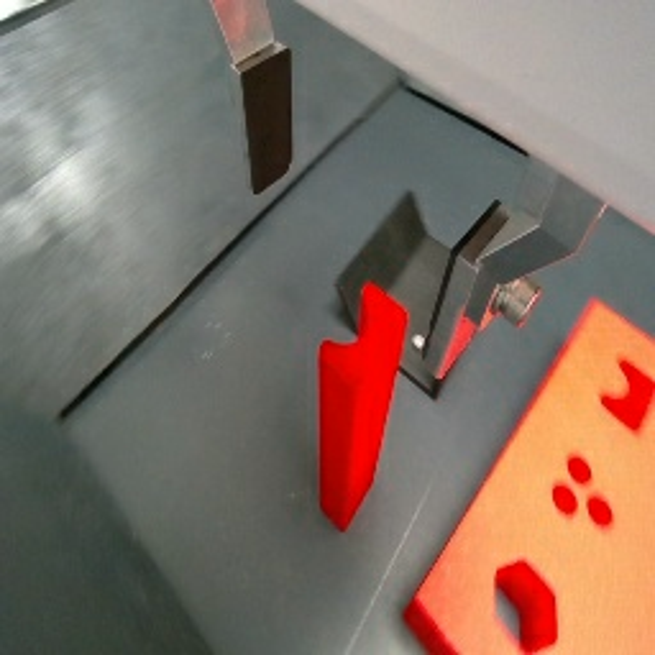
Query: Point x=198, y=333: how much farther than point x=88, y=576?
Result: 5.0 inches
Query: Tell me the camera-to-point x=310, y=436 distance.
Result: 12.5 inches
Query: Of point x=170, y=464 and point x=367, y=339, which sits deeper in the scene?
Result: Point x=170, y=464
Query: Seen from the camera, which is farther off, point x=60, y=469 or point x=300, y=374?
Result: Point x=300, y=374
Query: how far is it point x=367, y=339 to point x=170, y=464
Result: 8.0 inches
